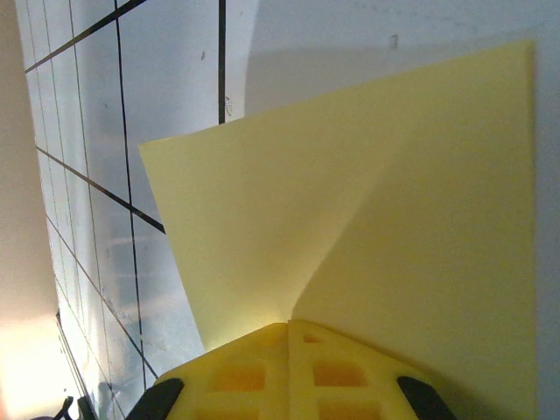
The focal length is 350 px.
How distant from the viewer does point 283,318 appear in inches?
3.89

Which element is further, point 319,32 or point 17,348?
point 17,348

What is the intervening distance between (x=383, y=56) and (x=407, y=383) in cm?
6.0

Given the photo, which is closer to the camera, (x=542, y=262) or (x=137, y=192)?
(x=542, y=262)

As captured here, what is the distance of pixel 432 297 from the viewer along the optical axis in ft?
0.21

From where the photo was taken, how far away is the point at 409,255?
0.216 ft

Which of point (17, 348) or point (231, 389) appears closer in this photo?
point (231, 389)

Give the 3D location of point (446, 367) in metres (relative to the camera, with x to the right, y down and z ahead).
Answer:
(0.031, 0.029, 0.064)

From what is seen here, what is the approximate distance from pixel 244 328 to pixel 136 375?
0.570 feet

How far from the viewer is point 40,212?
1.842ft

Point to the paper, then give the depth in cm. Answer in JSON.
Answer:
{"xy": [420, 220], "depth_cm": 6.3}

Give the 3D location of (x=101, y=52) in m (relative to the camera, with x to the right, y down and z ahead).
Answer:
(-0.103, -0.093, 0.198)

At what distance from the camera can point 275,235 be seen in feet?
0.31

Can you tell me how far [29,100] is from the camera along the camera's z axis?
516 millimetres

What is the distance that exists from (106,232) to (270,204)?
20.0 centimetres

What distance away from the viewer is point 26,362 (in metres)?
0.62

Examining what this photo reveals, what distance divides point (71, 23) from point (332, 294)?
27.4 centimetres

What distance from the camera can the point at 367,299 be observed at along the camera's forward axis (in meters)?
0.07
